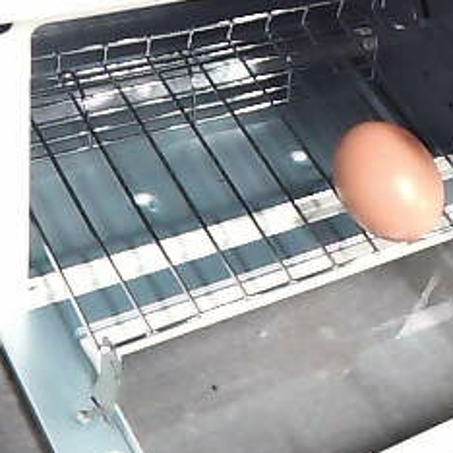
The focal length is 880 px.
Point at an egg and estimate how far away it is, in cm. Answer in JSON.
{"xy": [386, 179], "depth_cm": 40.5}
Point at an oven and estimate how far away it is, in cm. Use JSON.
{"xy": [111, 82], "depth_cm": 50.9}
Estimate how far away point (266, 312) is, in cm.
46.4
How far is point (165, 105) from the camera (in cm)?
51.3
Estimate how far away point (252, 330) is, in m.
0.46
